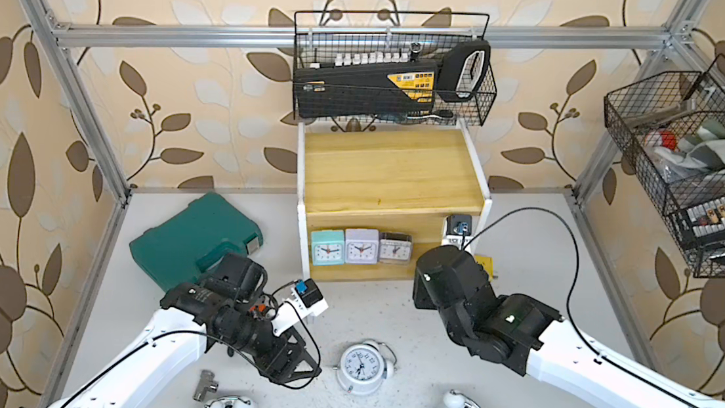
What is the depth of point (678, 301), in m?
0.947
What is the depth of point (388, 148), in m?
0.834
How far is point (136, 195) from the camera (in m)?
1.256
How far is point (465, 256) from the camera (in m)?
0.580
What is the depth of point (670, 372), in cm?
96.8
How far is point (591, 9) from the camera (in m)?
0.912
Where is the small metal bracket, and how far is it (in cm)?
(206, 391), 89.5 cm
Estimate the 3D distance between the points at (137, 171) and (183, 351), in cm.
81.3
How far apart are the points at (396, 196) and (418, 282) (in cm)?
14.3
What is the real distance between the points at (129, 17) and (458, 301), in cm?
81.8
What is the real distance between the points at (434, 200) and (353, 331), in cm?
35.4
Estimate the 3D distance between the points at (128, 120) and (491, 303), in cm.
90.2
